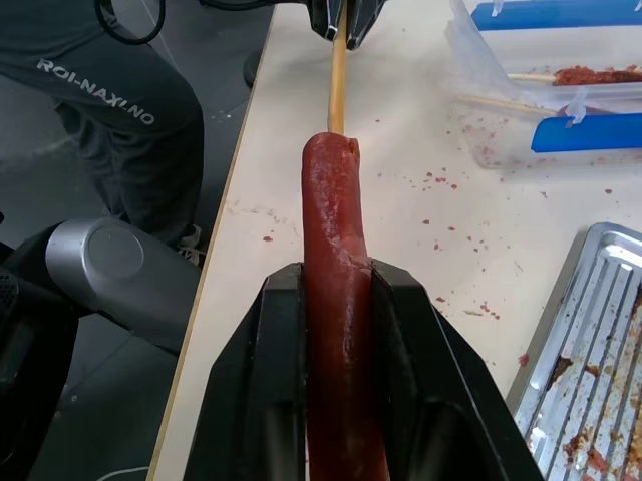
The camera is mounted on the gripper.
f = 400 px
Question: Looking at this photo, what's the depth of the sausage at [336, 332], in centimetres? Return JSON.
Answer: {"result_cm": 7.9}

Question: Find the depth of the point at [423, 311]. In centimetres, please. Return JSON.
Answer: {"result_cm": 7.0}

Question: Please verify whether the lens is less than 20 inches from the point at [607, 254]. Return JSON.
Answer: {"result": true}

